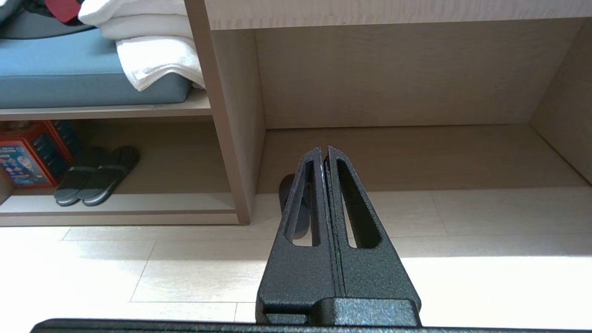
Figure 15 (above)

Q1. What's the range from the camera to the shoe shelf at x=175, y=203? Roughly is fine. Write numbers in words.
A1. Ninety-four centimetres

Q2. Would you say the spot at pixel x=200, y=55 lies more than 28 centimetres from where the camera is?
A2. Yes

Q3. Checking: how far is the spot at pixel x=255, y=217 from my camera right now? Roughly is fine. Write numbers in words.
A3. Ninety-nine centimetres

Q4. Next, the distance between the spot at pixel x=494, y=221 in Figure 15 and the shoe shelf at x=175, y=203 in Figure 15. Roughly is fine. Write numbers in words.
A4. One hundred centimetres

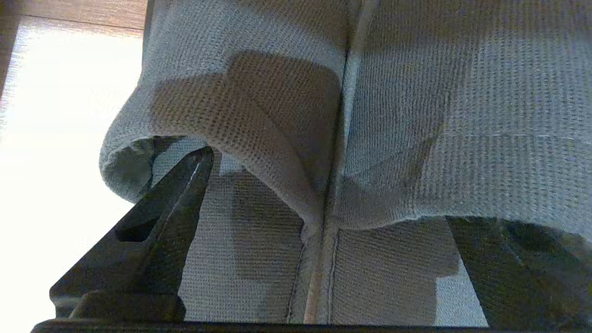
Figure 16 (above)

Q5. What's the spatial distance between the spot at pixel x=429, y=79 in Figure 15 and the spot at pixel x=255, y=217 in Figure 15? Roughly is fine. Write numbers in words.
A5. Eighty-four centimetres

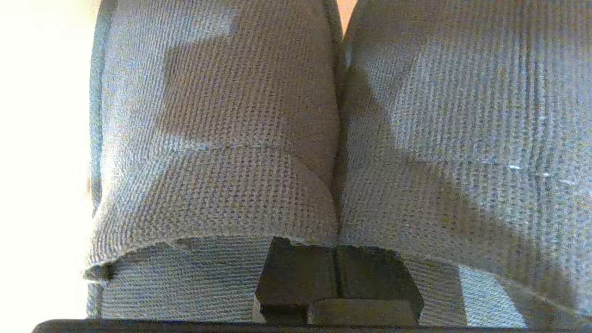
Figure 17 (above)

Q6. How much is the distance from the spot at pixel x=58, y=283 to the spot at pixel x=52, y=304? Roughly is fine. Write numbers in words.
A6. Two centimetres

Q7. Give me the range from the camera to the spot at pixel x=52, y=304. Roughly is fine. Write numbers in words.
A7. Twenty-six centimetres

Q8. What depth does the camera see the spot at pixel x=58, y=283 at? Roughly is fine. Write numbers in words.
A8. Twenty-five centimetres

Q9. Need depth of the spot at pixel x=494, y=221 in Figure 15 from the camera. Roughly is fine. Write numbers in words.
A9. Ninety-four centimetres

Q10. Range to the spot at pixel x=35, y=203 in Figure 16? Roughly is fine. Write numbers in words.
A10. Sixteen centimetres

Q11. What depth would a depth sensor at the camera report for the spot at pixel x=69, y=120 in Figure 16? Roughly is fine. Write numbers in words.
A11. Sixteen centimetres

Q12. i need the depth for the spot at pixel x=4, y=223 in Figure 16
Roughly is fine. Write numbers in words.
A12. Sixteen centimetres

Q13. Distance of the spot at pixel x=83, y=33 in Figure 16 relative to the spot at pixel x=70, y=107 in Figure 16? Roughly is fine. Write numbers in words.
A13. Four centimetres

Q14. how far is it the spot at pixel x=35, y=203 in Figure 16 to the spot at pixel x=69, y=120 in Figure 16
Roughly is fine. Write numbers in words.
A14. Five centimetres

